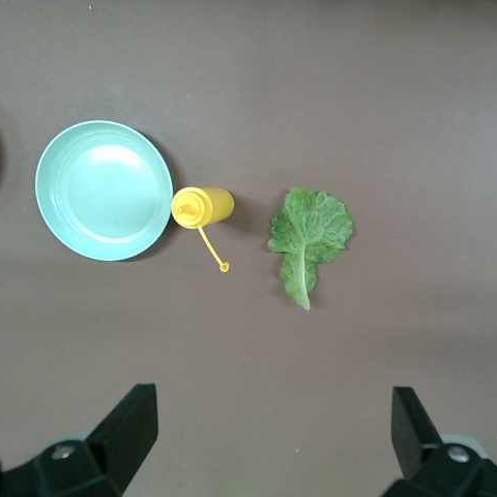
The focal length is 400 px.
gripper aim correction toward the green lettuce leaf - Right by 1 in, up by 2 in
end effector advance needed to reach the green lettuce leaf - 17 in
